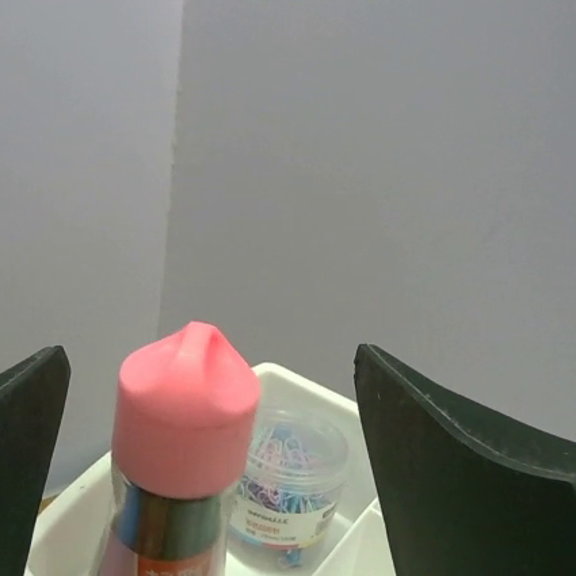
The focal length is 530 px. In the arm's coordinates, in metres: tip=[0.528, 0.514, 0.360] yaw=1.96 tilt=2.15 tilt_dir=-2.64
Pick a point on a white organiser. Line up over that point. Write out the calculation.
White organiser: pixel (354, 573)
Spot straight below the gripper: (208, 359)
Gap right in the image ≈ 0.076 m
Gap up in the image ≈ 0.042 m (as if seen from straight overhead; perspective puts the point's pixel below the landing spot)
Image right, in the arm's axes = (cos(yaw), sin(yaw)) = (cos(1.96), sin(1.96)) = (-0.379, 0.925)
Image up, in the arm's axes = (-sin(yaw), cos(yaw)) = (-0.925, -0.379)
Move = gap right × image right + gap up × image up = 0.076 × (-0.379, 0.925) + 0.042 × (-0.925, -0.379) = (-0.068, 0.054) m
Goal = tip + move = (0.528, 0.514) + (-0.068, 0.054) = (0.460, 0.568) m
Distance to move = √((-0.068)² + 0.054²) = 0.087 m
Already lined up (within 0.02 m)? 0.087 ≥ 0.02, so no
